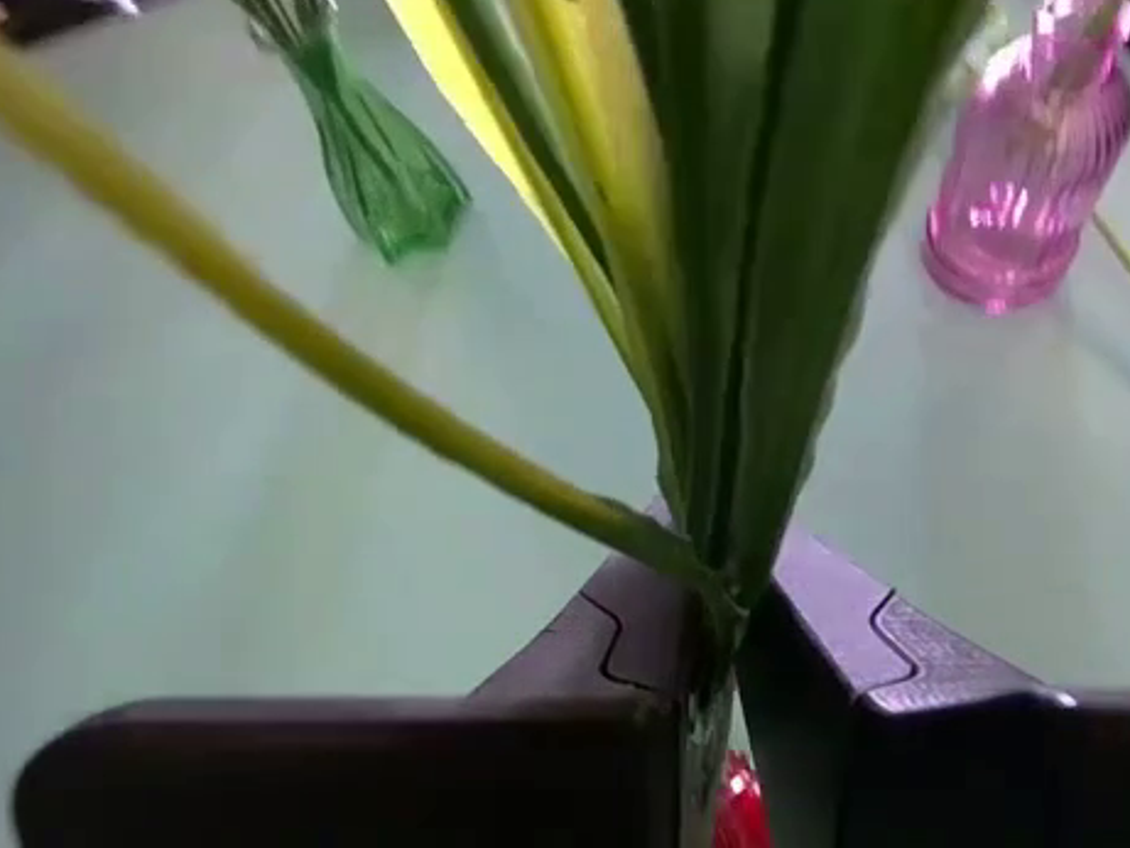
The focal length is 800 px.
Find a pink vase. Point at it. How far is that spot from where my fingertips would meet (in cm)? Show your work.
Where the fingertips would meet: pixel (726, 534), depth ≈ 10.9 cm
Pink vase: pixel (1052, 109), depth ≈ 27.7 cm
Forward = object depth - fingertip depth = 27.7 - 10.9 = 16.8 cm
Right of the fingertips ≈ 13.1 cm
Down from the fingertips ≈ -12.0 cm
Straight-line distance = √(forward² + right² + down²) = √(16.8² + 13.1² + (-12.0)²) = 24.5 cm
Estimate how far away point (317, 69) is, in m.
0.332
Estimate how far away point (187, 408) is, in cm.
40.4
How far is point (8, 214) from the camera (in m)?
0.492
